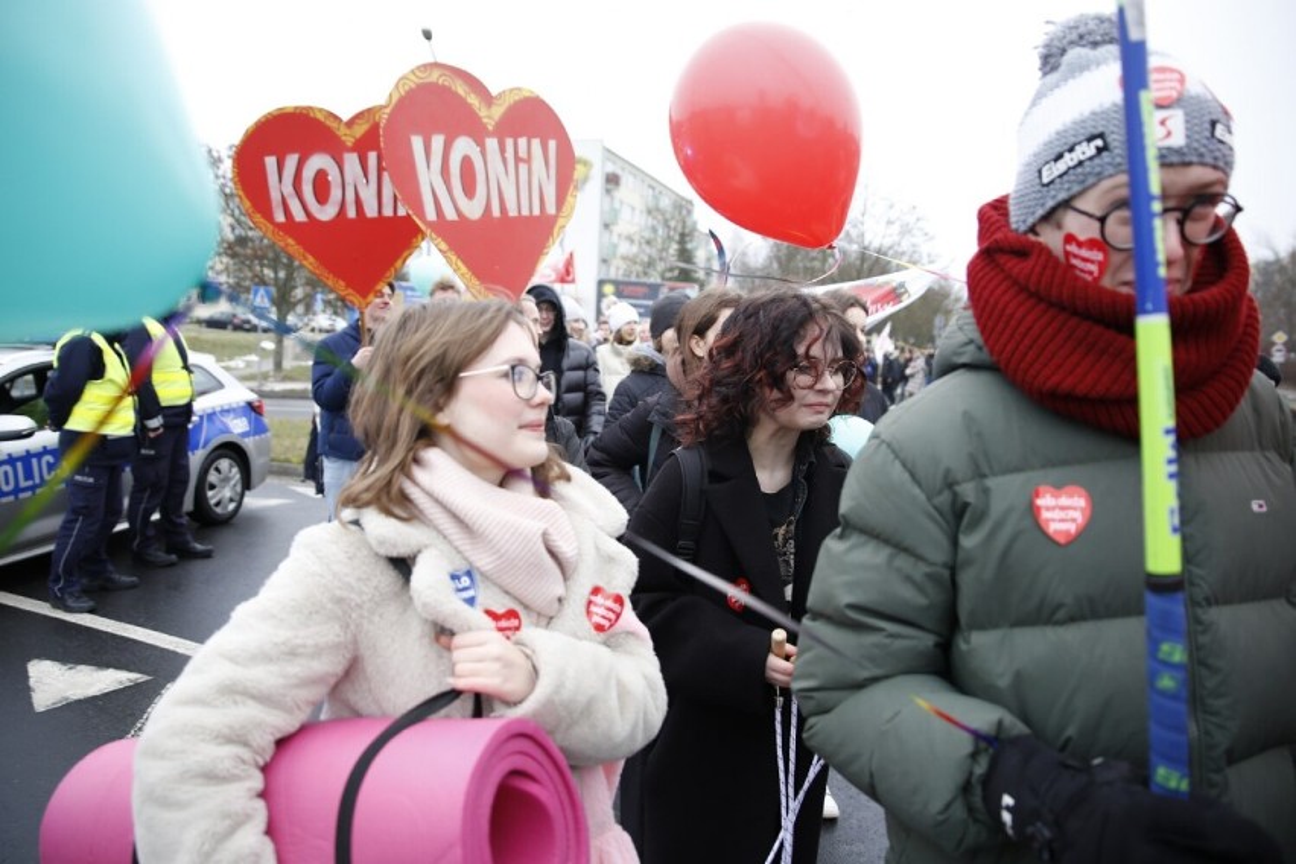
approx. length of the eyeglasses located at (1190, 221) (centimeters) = 15
